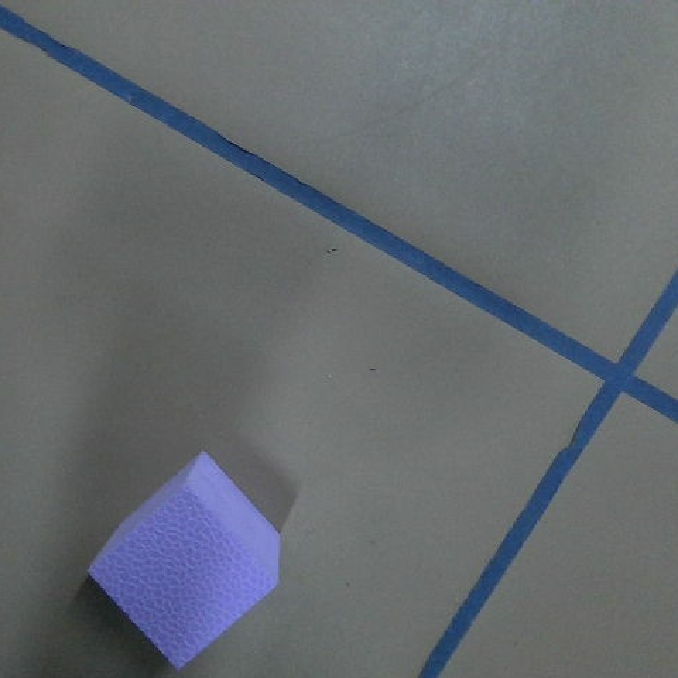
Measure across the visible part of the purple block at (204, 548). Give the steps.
Physical span ≈ 7.7 cm
Opposite edges: (129, 616), (252, 506)
Apparent span = √((252 − 129)² + (616 − 506)²) = 165 px
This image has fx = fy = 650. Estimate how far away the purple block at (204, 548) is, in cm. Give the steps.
Distance from the camera = focal length × physical span / apparent span = 650 × 7.7 / 165 = 30.3 cm
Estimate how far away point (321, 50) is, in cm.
32.5
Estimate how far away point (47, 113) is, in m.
0.33
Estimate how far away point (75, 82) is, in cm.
33.1
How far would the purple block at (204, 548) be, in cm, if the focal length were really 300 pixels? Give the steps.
Distance from the camera = focal length × physical span / apparent span = 300 × 7.7 / 165 = 14.0 cm
